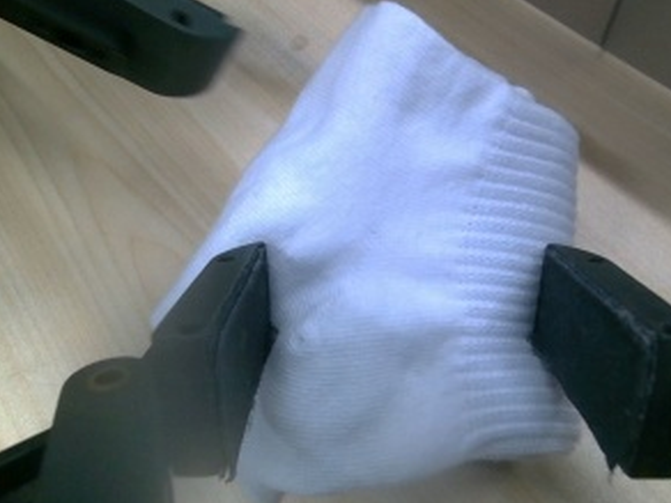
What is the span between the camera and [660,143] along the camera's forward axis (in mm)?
131

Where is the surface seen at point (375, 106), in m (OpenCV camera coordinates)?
(0.007, -0.025, 0.085)

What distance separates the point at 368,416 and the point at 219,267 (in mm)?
34

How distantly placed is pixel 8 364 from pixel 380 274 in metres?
0.126

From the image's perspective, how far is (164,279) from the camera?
0.149 metres

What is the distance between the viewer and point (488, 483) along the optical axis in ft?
0.380

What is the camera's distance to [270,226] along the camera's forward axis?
87 mm

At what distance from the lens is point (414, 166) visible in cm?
8.4

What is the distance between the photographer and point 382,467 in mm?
80

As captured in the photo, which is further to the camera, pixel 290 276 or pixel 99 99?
pixel 99 99

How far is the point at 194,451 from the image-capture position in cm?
6.4

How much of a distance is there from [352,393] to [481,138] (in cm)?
4.8

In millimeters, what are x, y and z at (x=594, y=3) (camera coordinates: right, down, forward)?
(70, -68, 131)

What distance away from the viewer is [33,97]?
0.597 ft

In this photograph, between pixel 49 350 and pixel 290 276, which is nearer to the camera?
pixel 290 276

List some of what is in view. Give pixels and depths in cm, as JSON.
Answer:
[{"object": "cloth", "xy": [414, 274], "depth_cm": 8.3}]

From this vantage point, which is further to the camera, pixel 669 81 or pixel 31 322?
pixel 31 322

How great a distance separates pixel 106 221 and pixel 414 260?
0.374 ft
